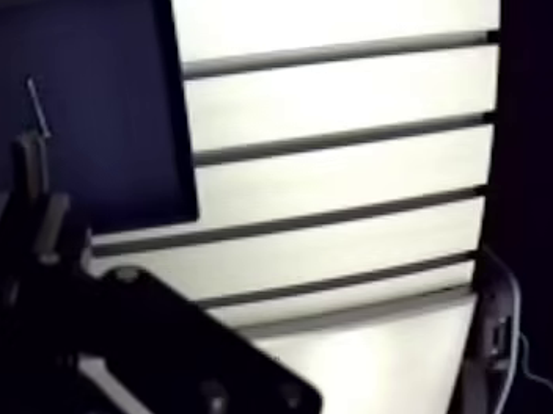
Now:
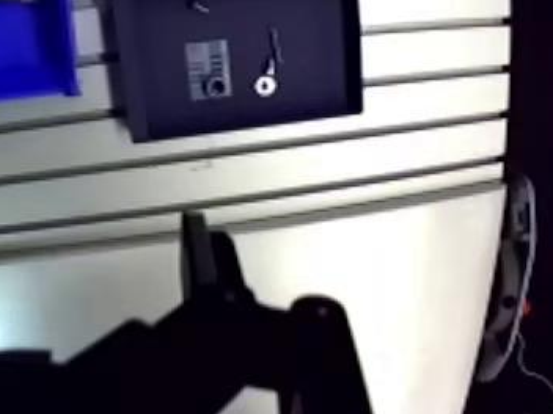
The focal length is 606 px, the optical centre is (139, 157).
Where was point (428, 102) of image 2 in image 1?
[340, 182]
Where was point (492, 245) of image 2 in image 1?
[448, 379]
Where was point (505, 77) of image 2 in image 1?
[485, 131]
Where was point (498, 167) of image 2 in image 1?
[466, 267]
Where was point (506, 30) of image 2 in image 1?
[492, 51]
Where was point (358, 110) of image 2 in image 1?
[192, 208]
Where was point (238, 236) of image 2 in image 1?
hidden
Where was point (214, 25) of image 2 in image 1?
out of view
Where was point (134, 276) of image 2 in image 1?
out of view
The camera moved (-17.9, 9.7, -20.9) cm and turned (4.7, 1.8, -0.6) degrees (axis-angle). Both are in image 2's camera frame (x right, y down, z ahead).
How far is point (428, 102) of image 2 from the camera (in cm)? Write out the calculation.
Same point in image 1: (340, 182)
Lens distortion: too large to triangulate
Depth ≈ 54.4 cm
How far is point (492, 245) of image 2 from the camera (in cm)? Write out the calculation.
Same point in image 1: (448, 379)
Lens distortion: too large to triangulate
Depth ≈ 58.9 cm
